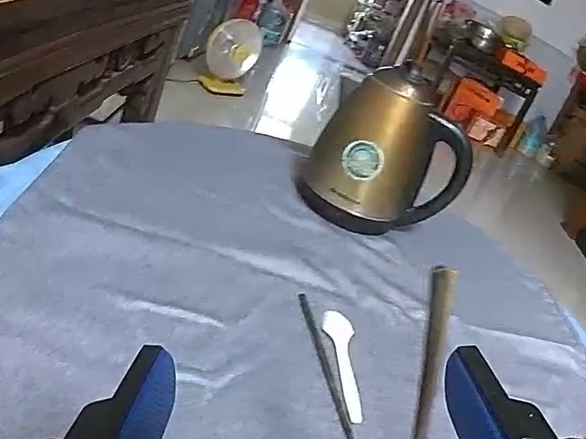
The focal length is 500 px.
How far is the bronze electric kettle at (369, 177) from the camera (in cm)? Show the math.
Physical size ≈ 20.5 cm
Edge pixels: (327, 220), (435, 112)
Apparent size = √((435 - 327)² + (220 - 112)²) = 153 px
Depth = focal length × physical size / apparent size = 500 × 20.5 / 153 = 67.0 cm
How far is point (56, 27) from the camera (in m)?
0.480
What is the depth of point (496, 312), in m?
0.644
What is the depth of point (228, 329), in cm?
43.9
